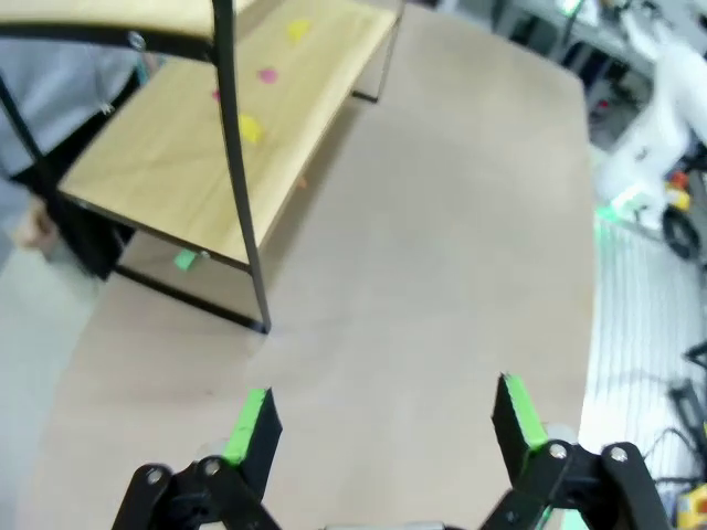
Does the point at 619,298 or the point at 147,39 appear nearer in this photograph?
the point at 147,39

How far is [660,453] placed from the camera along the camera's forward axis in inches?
21.28

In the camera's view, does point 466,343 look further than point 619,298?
No

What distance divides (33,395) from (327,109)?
136.7 centimetres

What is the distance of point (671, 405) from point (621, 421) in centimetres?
16.1

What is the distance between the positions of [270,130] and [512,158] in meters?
0.419

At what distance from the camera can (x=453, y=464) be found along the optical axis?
0.381m

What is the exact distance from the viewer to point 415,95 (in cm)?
61.0

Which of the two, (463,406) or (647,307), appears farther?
(647,307)

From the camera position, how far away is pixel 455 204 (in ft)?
1.724

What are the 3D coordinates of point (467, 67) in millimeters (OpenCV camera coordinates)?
(215, -388, 675)

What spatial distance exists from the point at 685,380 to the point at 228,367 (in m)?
0.869

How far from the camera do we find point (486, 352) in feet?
1.448

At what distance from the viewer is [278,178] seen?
1.001 feet

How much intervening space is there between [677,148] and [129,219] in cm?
90.2

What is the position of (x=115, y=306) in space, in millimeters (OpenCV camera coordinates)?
(-271, 39, 397)

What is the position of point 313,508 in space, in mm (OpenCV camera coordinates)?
(-41, 232, 343)

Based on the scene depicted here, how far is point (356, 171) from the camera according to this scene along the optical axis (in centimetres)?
52.2

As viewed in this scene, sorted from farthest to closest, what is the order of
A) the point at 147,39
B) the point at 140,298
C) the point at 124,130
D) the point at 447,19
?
the point at 447,19 → the point at 140,298 → the point at 124,130 → the point at 147,39

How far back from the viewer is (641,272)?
2.329 ft

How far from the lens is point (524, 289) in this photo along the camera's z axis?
0.486 metres

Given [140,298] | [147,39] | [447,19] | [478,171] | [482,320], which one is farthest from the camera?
[447,19]

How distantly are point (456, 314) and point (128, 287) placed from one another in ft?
1.257
